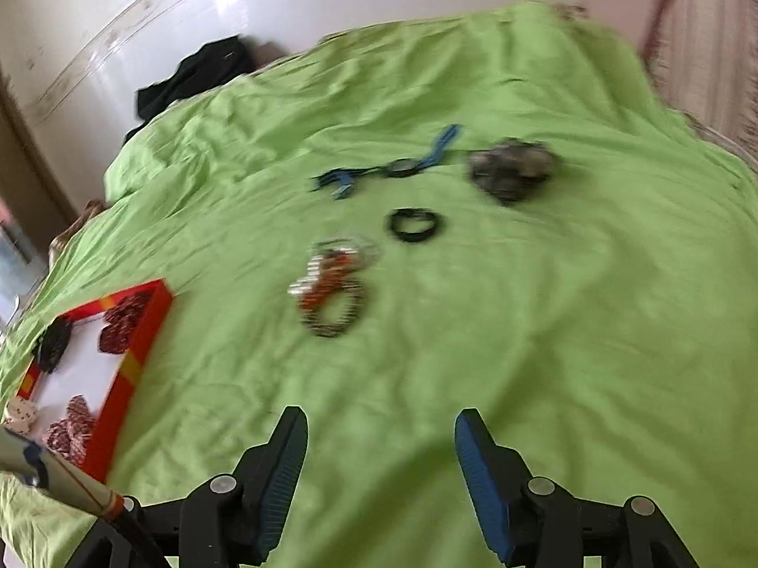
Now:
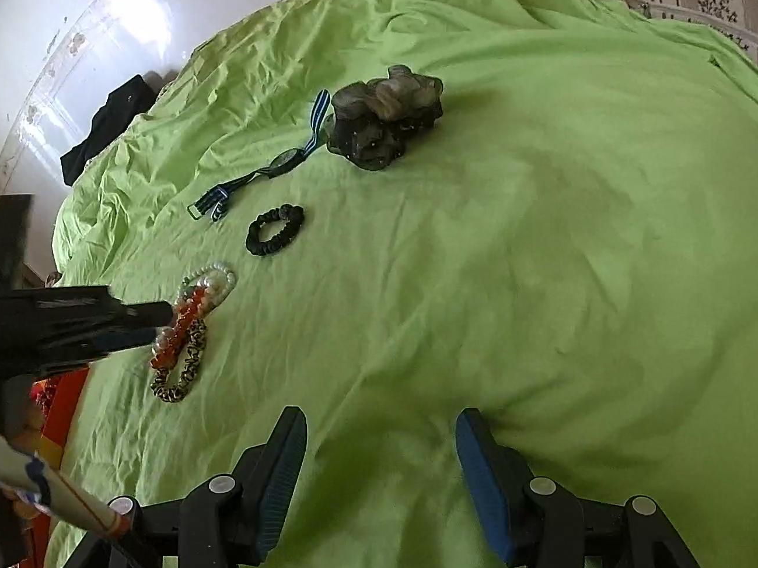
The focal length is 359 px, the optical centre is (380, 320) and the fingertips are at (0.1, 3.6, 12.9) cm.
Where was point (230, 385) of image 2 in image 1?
[398, 331]
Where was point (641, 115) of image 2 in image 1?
[679, 220]
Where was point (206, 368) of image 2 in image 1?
[366, 315]
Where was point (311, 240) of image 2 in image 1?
[454, 242]
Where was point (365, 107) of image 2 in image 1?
[513, 164]
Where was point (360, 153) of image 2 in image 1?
[498, 192]
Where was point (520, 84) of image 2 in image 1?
[605, 172]
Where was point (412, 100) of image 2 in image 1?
[543, 168]
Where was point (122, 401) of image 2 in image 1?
[253, 330]
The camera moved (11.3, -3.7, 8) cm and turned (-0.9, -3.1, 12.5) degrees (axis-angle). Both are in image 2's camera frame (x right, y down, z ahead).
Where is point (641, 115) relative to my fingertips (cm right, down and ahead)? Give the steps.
In image 1: (679, 220)
Lens distortion: too large to triangulate
Depth ≈ 14.2 cm
Right of the camera ≈ 15.3 cm
Down from the camera ≈ -12.1 cm
Offset = (right, down, depth) - fingertips = (15.3, -12.1, 14.2) - (0.1, 3.6, 12.9) = (15.2, -15.7, 1.3) cm
Is that point where the fingertips would close? no
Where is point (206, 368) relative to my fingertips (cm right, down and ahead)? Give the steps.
In image 1: (366, 315)
Lens distortion: too large to triangulate
Depth ≈ 20.4 cm
Right of the camera ≈ -10.9 cm
Down from the camera ≈ 3.0 cm
Offset = (right, down, depth) - fingertips = (-10.9, 3.0, 20.4) - (0.1, 3.6, 12.9) = (-11.0, -0.6, 7.5) cm
Is that point where the fingertips would close? no
